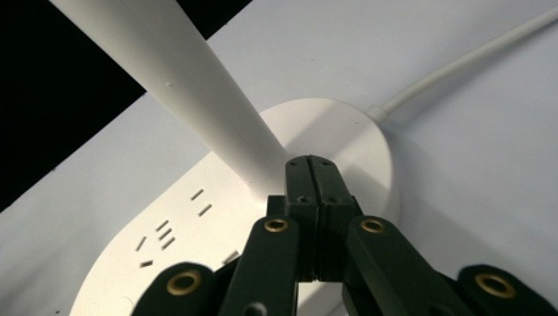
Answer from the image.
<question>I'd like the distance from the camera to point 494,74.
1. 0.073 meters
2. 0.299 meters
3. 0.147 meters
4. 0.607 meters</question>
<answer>3</answer>
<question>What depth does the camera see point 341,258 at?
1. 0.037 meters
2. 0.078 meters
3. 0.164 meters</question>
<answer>2</answer>
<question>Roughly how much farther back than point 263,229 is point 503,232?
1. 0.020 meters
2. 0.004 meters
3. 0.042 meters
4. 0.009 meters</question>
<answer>3</answer>
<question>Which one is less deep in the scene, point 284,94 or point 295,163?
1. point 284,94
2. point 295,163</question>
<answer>2</answer>
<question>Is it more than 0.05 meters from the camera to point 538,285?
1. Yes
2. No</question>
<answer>1</answer>
